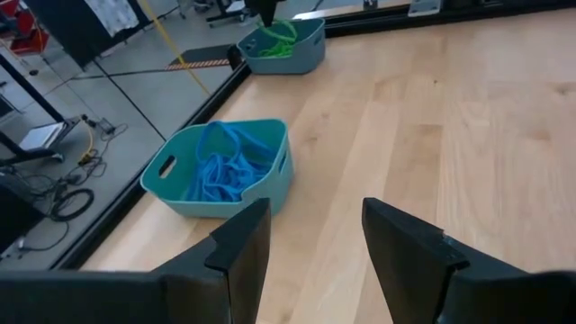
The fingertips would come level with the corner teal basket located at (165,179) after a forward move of 0.21 metres.
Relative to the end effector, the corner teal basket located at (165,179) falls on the left.
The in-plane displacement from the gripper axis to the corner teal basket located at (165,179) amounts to 0.15 metres to the left and 0.07 metres down.
